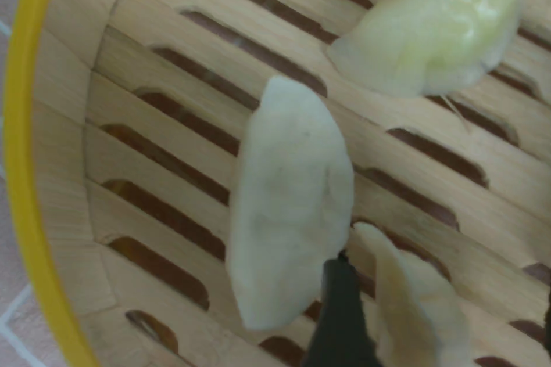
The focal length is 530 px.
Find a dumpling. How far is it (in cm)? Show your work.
Position in the image: (292, 193)
Opposite edges: (275, 327), (306, 86)
Size in pixels = √((306 − 275)² + (327 − 86)²) = 243 px
Real size ≈ 6.2 cm
Depth = focal length × real size ÷ size in pixels = 530 × 6.2 ÷ 243 = 13.5 cm
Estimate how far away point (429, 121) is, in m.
0.14
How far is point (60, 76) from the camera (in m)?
0.14
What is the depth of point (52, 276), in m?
0.12
